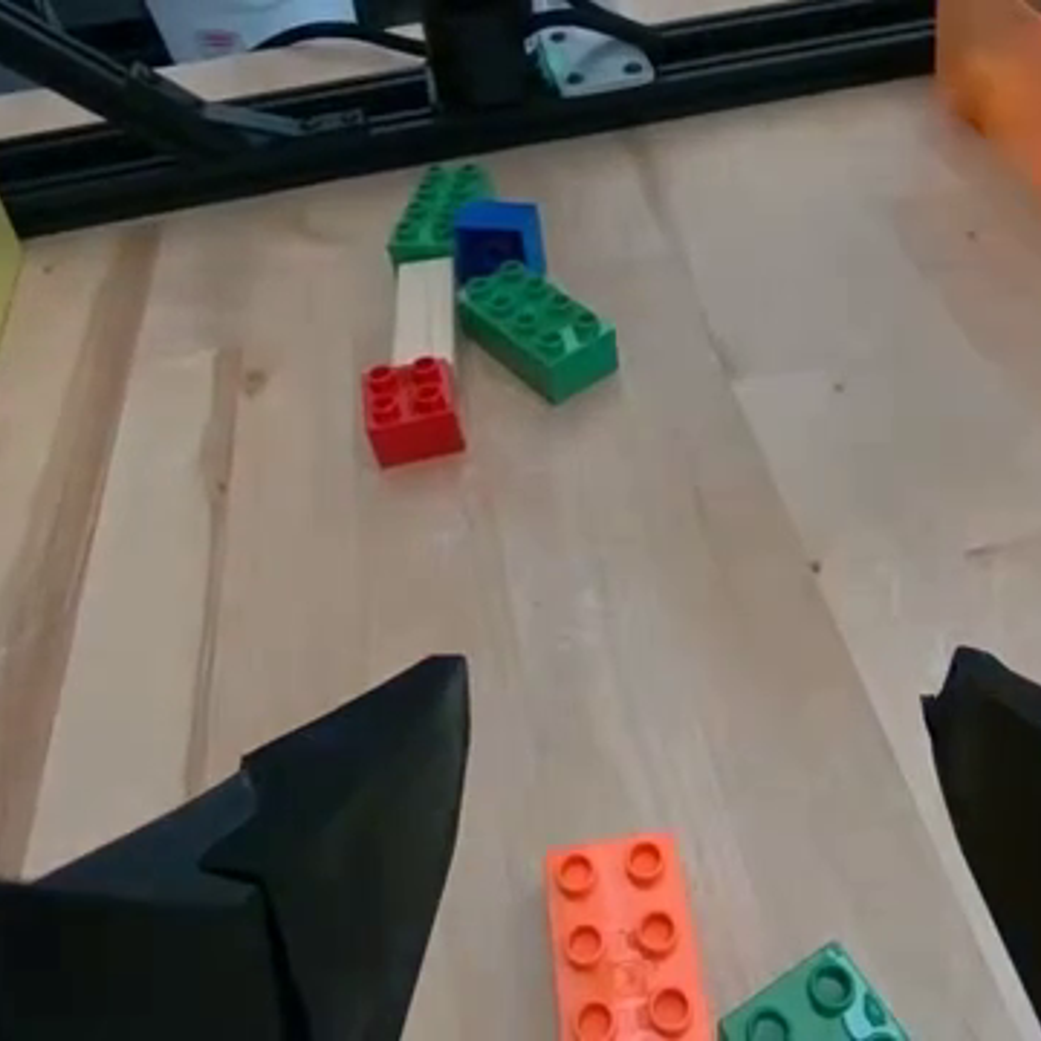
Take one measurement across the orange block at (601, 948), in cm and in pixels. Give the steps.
Actual size ≈ 3.2 cm
Edge pixels: (550, 956), (692, 934)
Size in the image = √((692 − 550)² + (956 − 934)²) = 144 px
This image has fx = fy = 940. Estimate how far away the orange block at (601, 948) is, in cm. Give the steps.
Distance from the camera = focal length × actual size ÷ size in the image = 940 × 3.2 ÷ 144 = 20.9 cm
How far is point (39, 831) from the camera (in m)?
0.255
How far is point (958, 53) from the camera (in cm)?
45.5
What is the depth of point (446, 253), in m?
0.396
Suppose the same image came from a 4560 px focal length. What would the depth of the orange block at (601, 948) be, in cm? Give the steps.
Distance from the camera = focal length × actual size ÷ size in the image = 4560 × 3.2 ÷ 144 = 101.3 cm
